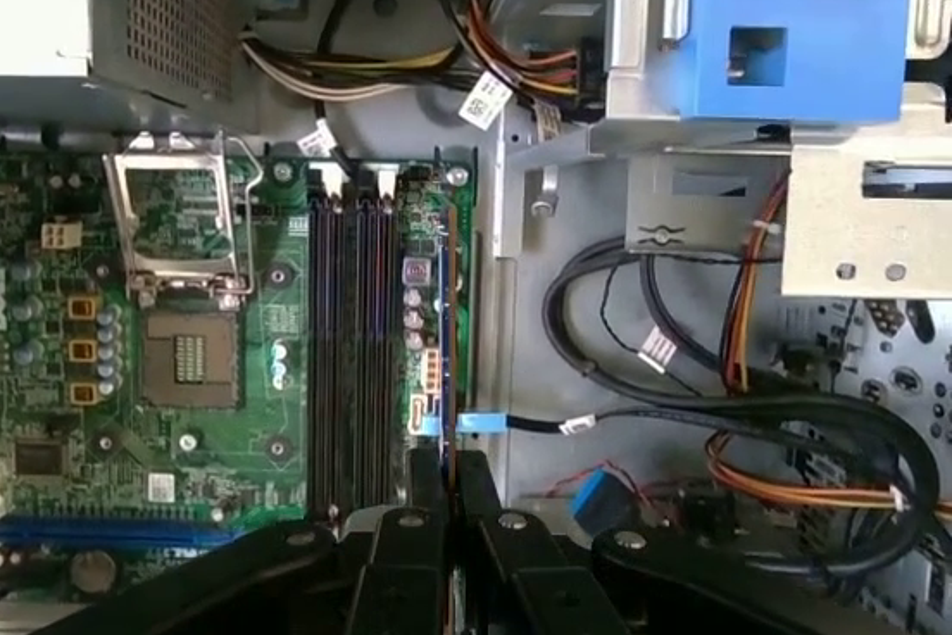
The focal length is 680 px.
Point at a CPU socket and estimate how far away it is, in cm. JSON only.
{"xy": [190, 356], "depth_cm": 29.0}
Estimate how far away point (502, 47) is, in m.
0.25
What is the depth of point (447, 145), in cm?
29.1
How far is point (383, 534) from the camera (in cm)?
11.1
